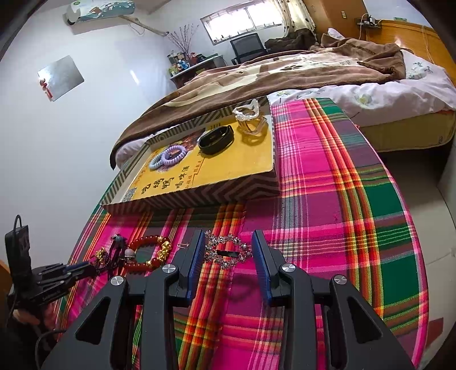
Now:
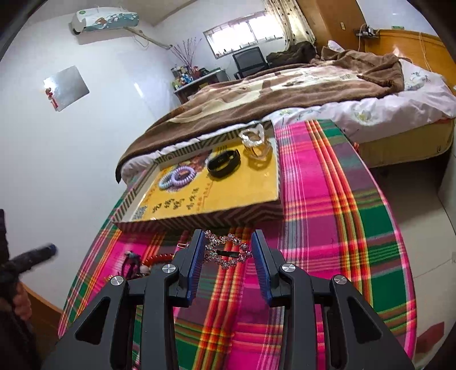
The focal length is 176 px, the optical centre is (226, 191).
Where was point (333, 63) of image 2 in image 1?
[332, 50]
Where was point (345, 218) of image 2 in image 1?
[349, 195]
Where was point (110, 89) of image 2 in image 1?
[105, 76]
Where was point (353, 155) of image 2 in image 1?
[356, 132]
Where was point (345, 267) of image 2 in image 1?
[351, 251]
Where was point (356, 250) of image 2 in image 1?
[363, 232]
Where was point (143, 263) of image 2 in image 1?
[129, 247]
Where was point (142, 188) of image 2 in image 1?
[133, 170]
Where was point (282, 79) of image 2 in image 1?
[281, 64]
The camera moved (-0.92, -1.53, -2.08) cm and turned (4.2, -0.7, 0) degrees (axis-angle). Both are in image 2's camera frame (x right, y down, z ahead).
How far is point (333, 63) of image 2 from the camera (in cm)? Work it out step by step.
Match in image 1: (332, 50)
Lens distortion: too large to triangulate
Depth ≈ 98.5 cm
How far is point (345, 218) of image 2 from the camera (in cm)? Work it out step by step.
Match in image 1: (349, 195)
Lens distortion: too large to triangulate
Depth ≈ 15.8 cm
